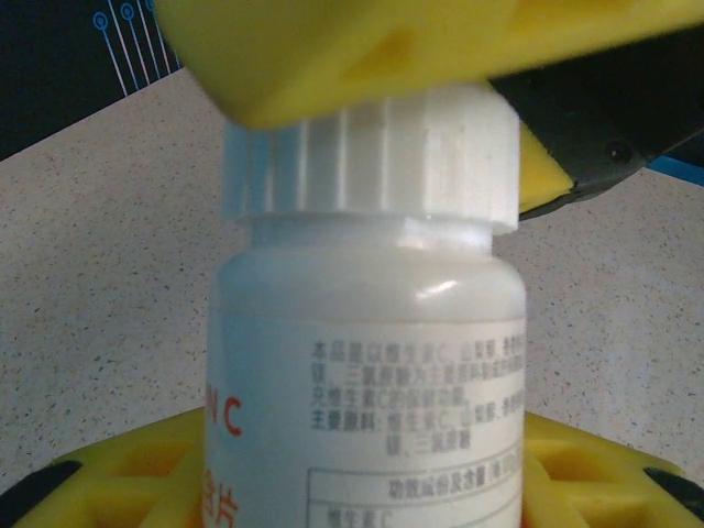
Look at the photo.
Prompt: how far away is the ribbed white cap at x=369, y=160 from the white pill bottle at x=363, y=330
Response: 0.021 m

Prompt: What is the true 3D distance from the spot at x=272, y=162 to the spot at x=198, y=350?
Response: 0.283 m

Prompt: How far is the spot at x=163, y=381 from where the picture was taken?
Response: 0.291 m

